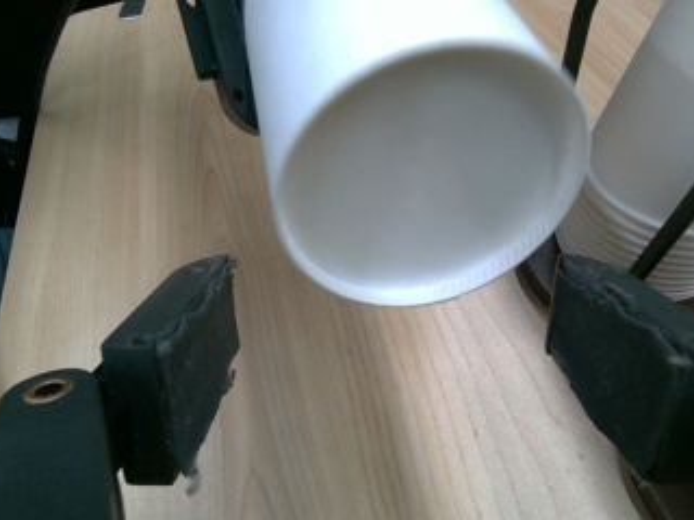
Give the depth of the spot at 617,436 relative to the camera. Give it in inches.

3.1

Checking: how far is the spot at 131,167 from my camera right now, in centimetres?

31.2

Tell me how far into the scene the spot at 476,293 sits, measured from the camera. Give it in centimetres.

23.0

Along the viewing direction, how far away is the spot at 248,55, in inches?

4.6

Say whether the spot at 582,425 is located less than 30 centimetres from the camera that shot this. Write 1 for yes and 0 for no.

1

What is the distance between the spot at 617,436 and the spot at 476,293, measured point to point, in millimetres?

153

